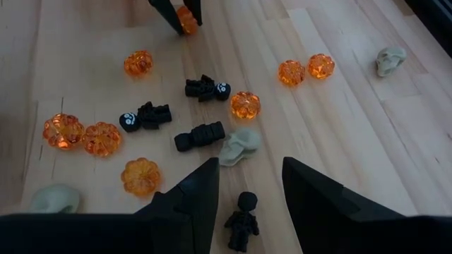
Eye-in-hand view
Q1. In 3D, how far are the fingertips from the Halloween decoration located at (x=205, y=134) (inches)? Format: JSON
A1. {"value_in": 2.2}

